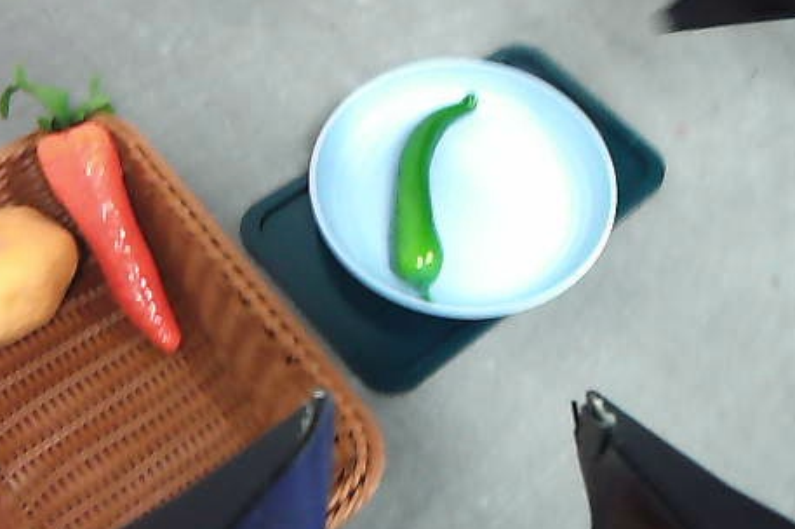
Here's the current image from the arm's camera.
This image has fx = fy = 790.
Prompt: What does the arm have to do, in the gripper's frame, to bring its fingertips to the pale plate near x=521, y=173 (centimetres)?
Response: The fingertips will meet the pale plate near x=521, y=173 after a gripper-frame move of 4.4 centimetres right, 6.5 centimetres down and 42.7 centimetres forward.

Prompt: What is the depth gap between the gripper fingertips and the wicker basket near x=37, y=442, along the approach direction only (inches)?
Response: The wicker basket near x=37, y=442: 10.0 inches.

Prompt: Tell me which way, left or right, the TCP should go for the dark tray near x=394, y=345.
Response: I'd say left.

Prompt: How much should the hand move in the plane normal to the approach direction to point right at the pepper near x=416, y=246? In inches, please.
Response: Aligning the claw with the pepper near x=416, y=246 in the gripper's own frame takes 1.0 inches left and 3.7 inches down.

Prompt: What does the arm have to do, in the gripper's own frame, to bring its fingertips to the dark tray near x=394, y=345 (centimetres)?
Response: The fingertips will meet the dark tray near x=394, y=345 after a gripper-frame move of 4.0 centimetres left, 14.7 centimetres down and 32.1 centimetres forward.

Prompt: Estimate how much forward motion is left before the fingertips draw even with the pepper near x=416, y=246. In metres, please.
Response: The pepper near x=416, y=246: 0.351 metres.

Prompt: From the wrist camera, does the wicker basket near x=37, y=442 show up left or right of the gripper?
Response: From what I can see, left.

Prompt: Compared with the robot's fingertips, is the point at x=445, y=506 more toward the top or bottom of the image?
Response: The point at x=445, y=506 is closer to the bottom edge than the robot's fingertips.

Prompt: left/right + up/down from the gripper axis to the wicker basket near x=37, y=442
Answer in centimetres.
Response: It's 22.8 centimetres left and 17.2 centimetres down in the gripper's frame.

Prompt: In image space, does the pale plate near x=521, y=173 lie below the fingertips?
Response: No.

